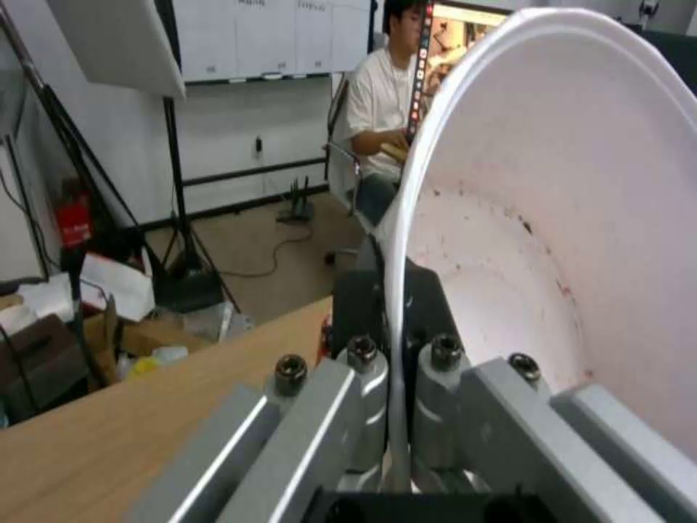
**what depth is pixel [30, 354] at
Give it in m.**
about 0.77 metres

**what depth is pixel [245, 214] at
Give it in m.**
about 3.01 metres

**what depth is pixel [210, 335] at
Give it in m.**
about 1.73 metres

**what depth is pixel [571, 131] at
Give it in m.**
about 0.19 metres

